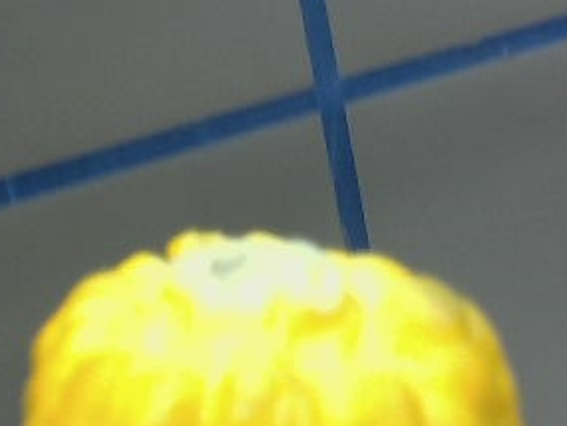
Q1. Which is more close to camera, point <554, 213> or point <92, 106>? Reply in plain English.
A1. Between point <554, 213> and point <92, 106>, the lens is nearest to point <92, 106>.

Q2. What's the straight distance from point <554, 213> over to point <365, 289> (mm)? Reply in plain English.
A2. The Euclidean distance from point <554, 213> to point <365, 289> measures 264 millimetres.

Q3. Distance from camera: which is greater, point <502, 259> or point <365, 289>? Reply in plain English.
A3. Comparing how far point <502, 259> and point <365, 289> are from the camera, the farther is point <502, 259>.

